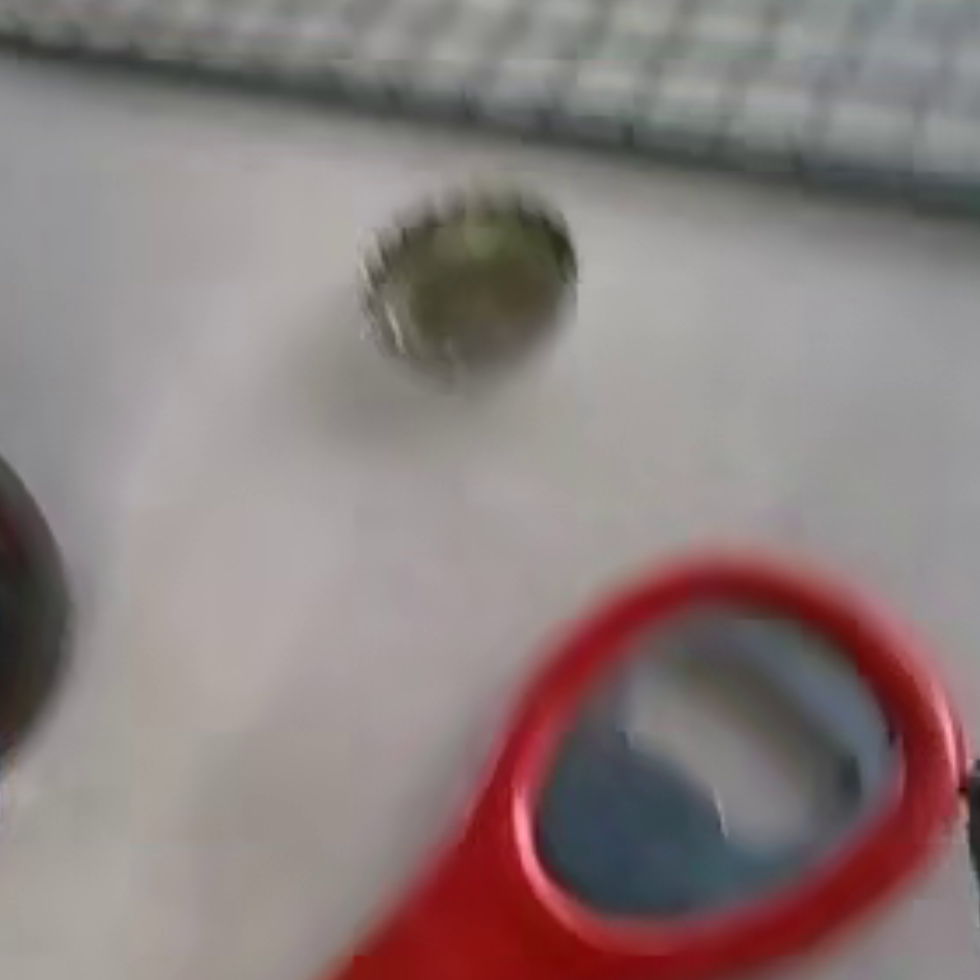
(1) Give the depth of the loose cap relative to the camera. Use cm. Leave out the unit.
Solution: 18.9
(2) How much is the width of the loose cap (cm)? Leave out the unit.
Solution: 2.9
(3) Work out how far the red bottle opener is from the camera's viewpoint. Use cm. Leave out the unit.
Solution: 15.0
